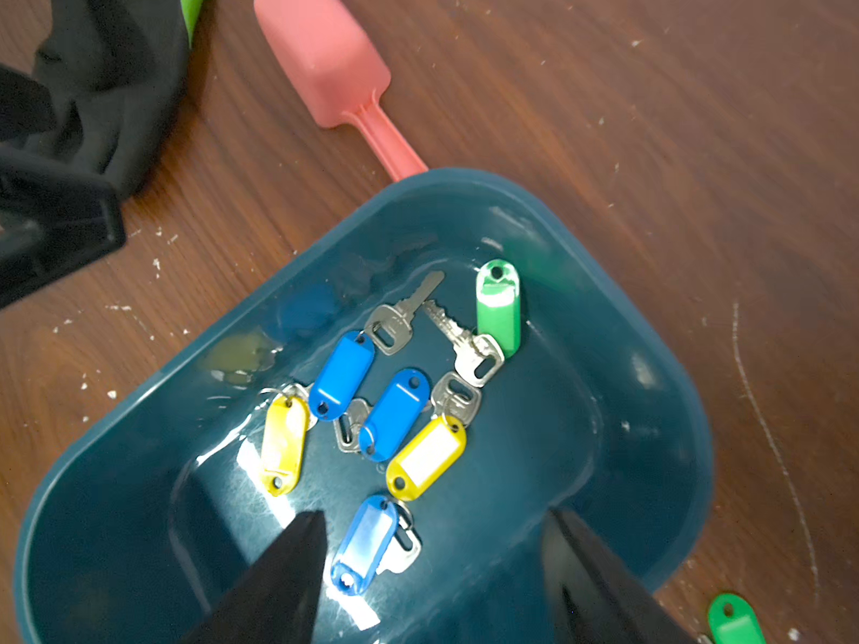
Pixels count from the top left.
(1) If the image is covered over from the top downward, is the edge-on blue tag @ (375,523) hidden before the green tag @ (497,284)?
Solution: no
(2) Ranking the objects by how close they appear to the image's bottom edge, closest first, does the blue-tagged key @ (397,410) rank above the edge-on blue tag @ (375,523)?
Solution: no
